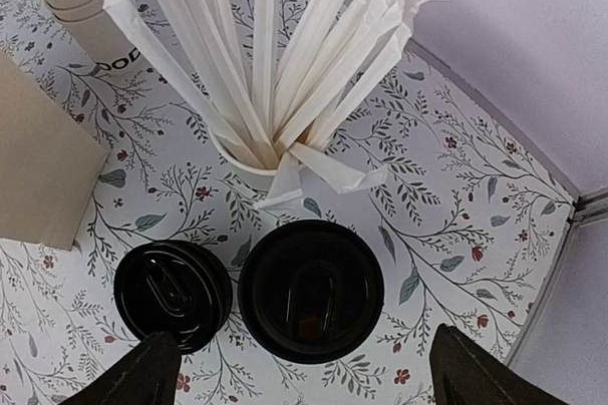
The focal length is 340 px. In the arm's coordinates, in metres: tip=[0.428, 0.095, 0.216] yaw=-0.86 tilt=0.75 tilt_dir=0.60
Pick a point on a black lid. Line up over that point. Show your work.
Black lid: at (311, 282)
Where the gripper would land: (285, 320)
Error right in the image ≈ 0.015 m
Error up in the image ≈ 0.022 m
Image right, in the arm's axes = (cos(yaw), sin(yaw)) = (cos(-0.86), sin(-0.86)) = (0.652, -0.758)
Image up, in the arm's axes = (-sin(yaw), cos(yaw)) = (0.758, 0.652)
Move = error right × image right + error up × image up = 0.015 × (0.652, -0.758) + 0.022 × (0.758, 0.652) = (0.026, 0.003) m
Goal = tip + move = (0.428, 0.095) + (0.026, 0.003) = (0.454, 0.098) m
Length of the move = √(0.026² + 0.003²) = 0.026 m
Lined up before moving (within 0.02 m)? 0.026 ≥ 0.02, so no
